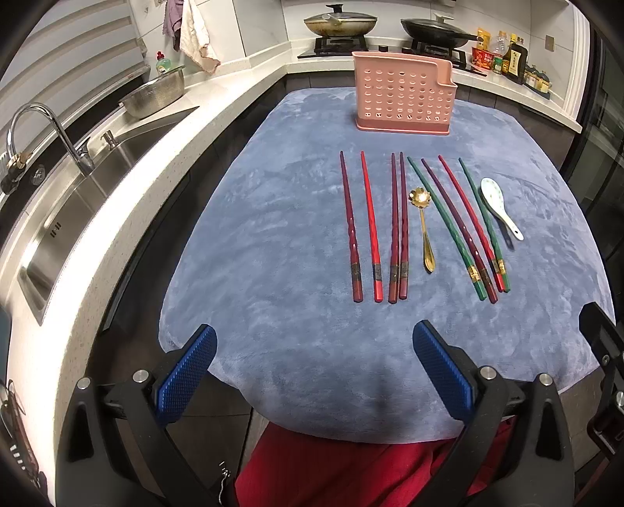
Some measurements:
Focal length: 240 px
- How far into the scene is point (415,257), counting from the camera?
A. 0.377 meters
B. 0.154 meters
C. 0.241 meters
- C.
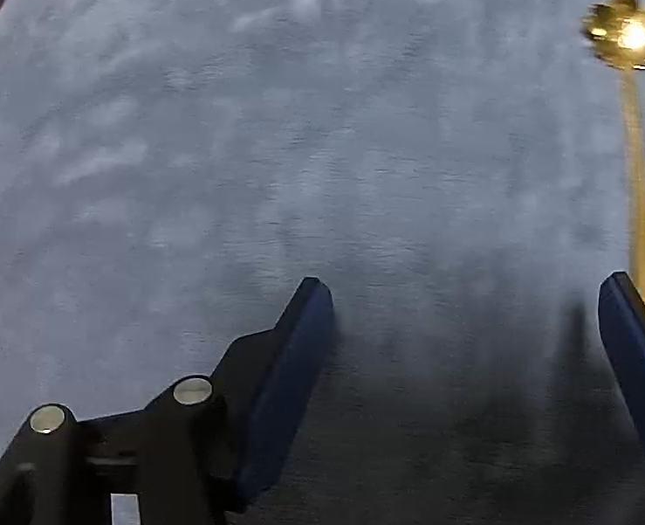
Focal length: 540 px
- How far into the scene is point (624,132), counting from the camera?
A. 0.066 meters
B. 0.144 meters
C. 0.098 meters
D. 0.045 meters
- B.
